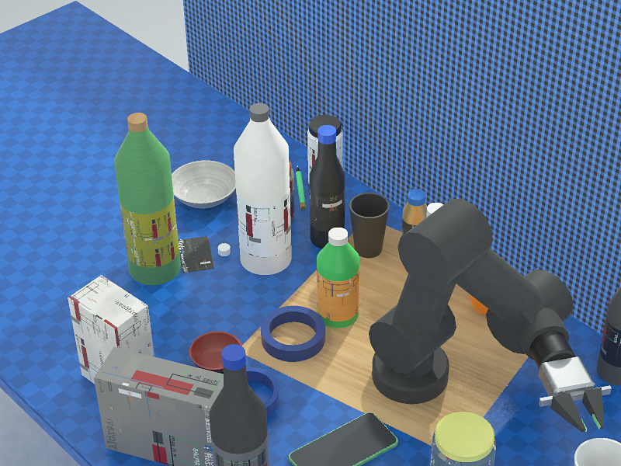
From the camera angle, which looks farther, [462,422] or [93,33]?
[93,33]

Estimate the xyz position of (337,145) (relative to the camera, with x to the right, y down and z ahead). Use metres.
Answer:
(0.047, -0.154, 2.314)

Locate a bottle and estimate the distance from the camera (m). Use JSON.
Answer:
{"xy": [263, 195], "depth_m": 2.098}

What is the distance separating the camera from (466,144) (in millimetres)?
2607

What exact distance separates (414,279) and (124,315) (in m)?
0.427

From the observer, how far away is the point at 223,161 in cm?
245.0

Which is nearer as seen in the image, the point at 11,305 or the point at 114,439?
the point at 114,439

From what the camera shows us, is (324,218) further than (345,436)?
Yes

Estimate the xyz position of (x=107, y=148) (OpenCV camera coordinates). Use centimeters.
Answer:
(-38.5, -16.0, 248.6)

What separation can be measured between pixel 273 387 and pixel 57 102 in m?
0.908

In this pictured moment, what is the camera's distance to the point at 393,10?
258.5 cm

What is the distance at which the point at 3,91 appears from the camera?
2637mm

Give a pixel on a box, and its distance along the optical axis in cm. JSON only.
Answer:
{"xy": [108, 324], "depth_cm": 188.8}

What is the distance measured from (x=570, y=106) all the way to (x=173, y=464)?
97.6 cm

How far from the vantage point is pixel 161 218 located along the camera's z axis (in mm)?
2110

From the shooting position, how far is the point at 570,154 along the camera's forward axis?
2397mm

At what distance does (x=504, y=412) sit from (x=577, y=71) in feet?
2.163

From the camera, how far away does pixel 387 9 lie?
259.6 centimetres

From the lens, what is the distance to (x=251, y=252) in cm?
218.5
